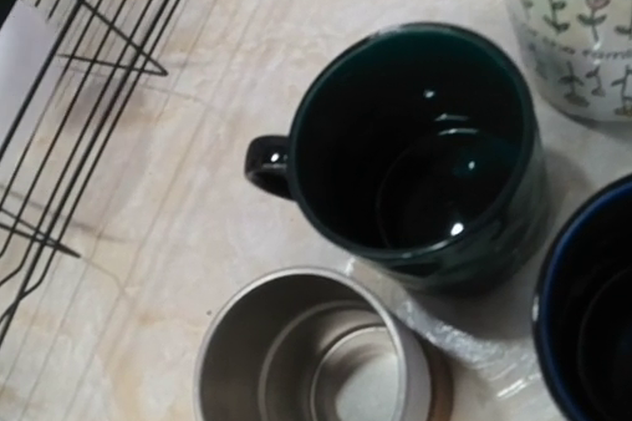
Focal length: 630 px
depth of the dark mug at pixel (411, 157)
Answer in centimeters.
Maybe 28.9cm.
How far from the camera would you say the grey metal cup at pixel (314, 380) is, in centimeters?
27.9cm, roughly.
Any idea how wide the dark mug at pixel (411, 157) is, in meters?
Maybe 0.106m.
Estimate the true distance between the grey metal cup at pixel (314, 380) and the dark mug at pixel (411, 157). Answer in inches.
About 4.4in apart.
